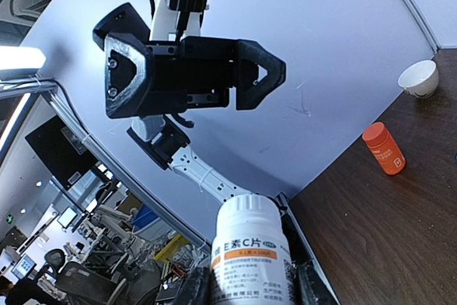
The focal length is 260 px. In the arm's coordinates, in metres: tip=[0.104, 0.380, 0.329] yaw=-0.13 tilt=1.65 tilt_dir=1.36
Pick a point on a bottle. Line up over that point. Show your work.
Bottle: at (252, 264)
Going straight down, the gripper lands at: (256, 280)
Offset right in the image ≈ 0.009 m
Offset up in the image ≈ -0.007 m, ignoring height (the point only appears above the landing spot because of the viewpoint)
Image right, in the arm's axes = (cos(yaw), sin(yaw)) = (cos(-0.13), sin(-0.13)) = (0.992, -0.130)
Image up, in the arm's axes = (-sin(yaw), cos(yaw)) = (0.130, 0.992)
Move = offset right × image right + offset up × image up = 0.009 × (0.992, -0.130) + (-0.007) × (0.130, 0.992) = (0.008, -0.008) m
Target = tip + move = (0.104, 0.380) + (0.008, -0.008) = (0.112, 0.372) m
Distance to move = √(0.008² + (-0.008)²) = 0.011 m
Lined up before moving (within 0.02 m)? 0.011 < 0.02, so yes
